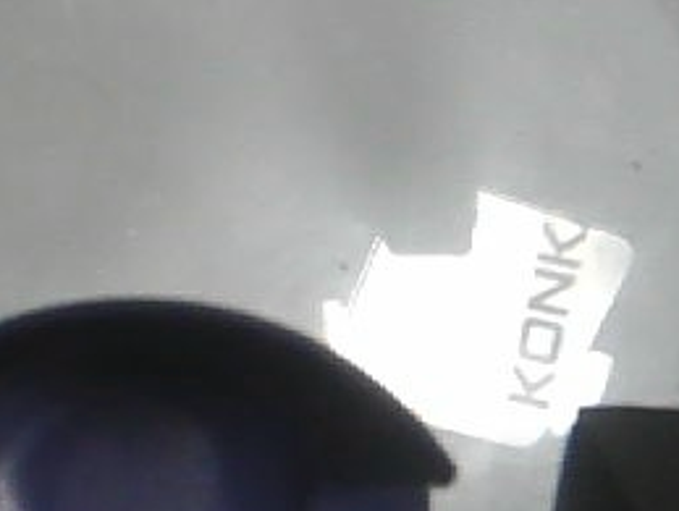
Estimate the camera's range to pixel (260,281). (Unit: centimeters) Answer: 16.4 cm
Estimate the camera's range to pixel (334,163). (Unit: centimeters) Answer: 15.9 cm
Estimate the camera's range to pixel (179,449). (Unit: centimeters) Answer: 11.1 cm
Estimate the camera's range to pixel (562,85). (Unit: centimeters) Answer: 16.1 cm
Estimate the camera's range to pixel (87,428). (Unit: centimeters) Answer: 10.8 cm
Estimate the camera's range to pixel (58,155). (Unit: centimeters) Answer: 15.3 cm
